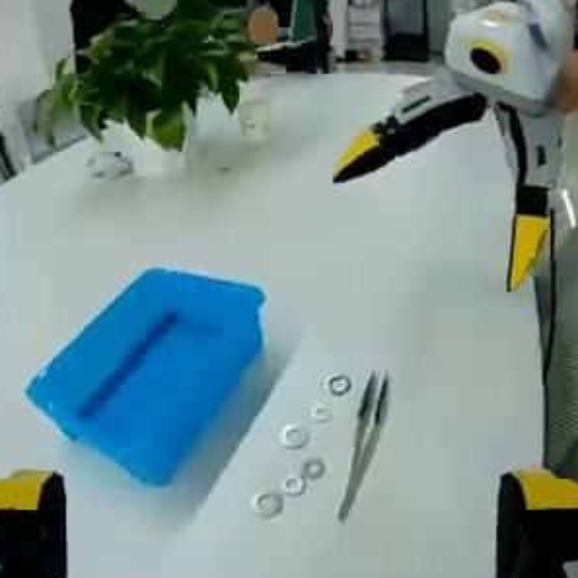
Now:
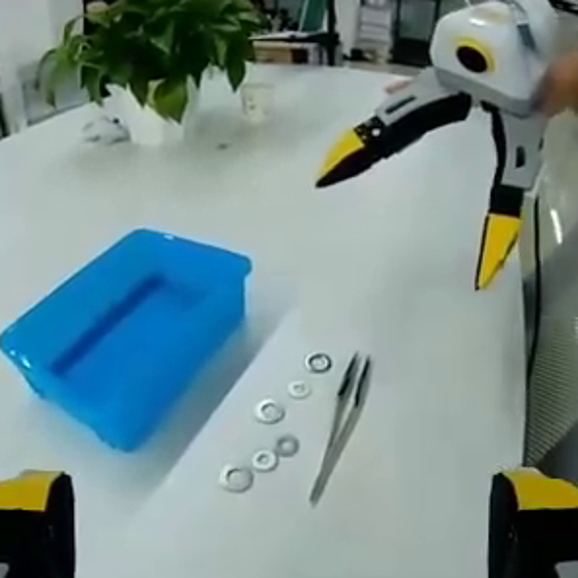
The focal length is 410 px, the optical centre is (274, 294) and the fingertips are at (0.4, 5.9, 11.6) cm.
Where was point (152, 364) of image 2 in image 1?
[175, 403]
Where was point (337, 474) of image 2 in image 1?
[363, 492]
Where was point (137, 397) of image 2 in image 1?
[165, 433]
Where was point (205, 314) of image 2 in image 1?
[223, 348]
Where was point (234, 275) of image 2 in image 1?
[248, 307]
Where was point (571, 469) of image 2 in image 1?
out of view
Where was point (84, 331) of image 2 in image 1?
[108, 374]
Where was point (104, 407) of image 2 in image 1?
[133, 445]
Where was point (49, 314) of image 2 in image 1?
[74, 360]
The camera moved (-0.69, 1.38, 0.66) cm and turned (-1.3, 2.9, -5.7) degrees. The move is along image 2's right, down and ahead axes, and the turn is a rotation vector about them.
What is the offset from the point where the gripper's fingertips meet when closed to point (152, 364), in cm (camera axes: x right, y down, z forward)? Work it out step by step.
Match in image 1: (175, 403)
Lens distortion: too large to triangulate
Depth ~ 23.4 cm
Right of the camera ~ -7.3 cm
Down from the camera ~ 4.2 cm
Offset = (right, down, depth) - fingertips = (-7.3, 4.2, 23.4) - (0.4, 5.9, 11.6) = (-7.7, -1.7, 11.8) cm
Between the fingers? no
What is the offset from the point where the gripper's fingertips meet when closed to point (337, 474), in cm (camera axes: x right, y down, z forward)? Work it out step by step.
Match in image 1: (363, 492)
Lens distortion: too large to triangulate
Depth ~ 23.1 cm
Right of the camera ~ 3.8 cm
Down from the camera ~ 11.0 cm
Offset = (right, down, depth) - fingertips = (3.8, 11.0, 23.1) - (0.4, 5.9, 11.6) = (3.4, 5.1, 11.5) cm
Between the fingers? no
